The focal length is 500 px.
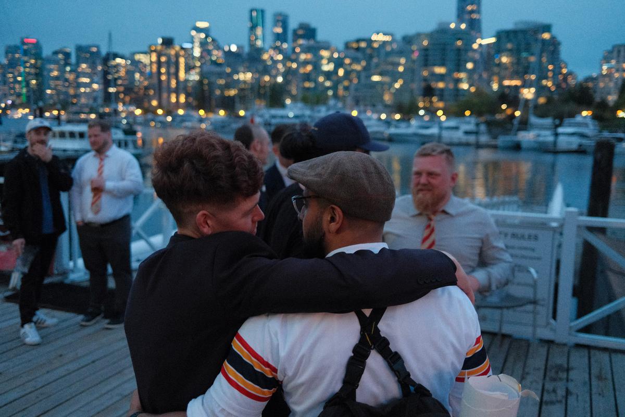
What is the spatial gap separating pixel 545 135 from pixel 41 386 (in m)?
53.8

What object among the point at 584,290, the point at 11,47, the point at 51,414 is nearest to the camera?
the point at 51,414

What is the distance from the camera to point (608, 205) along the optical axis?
6.69 metres

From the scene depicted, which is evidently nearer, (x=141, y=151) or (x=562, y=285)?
(x=562, y=285)

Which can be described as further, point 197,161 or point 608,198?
point 608,198

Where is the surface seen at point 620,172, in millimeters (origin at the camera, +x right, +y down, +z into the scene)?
(18542, -2182, 30344)

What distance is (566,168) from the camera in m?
39.0

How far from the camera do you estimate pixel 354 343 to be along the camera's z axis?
1.19 meters

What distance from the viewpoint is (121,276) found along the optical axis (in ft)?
15.6

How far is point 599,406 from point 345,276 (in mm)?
3134

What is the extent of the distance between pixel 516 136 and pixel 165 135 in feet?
149

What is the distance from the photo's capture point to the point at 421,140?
206ft

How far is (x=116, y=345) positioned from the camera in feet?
14.2

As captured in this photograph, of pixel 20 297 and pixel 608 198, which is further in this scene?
pixel 608 198

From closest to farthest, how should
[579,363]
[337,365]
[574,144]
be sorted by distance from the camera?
[337,365] < [579,363] < [574,144]

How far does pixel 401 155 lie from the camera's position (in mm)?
50781

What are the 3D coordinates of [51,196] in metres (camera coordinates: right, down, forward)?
(-2.33, -0.11, 4.50)

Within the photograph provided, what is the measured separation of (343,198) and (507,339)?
3.94 meters

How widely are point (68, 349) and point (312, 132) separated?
3.06 meters

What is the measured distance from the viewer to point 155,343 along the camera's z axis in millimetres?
1291

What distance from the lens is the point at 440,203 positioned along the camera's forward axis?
328cm

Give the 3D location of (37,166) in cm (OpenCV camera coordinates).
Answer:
(-239, -37, 438)

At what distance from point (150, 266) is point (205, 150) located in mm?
346
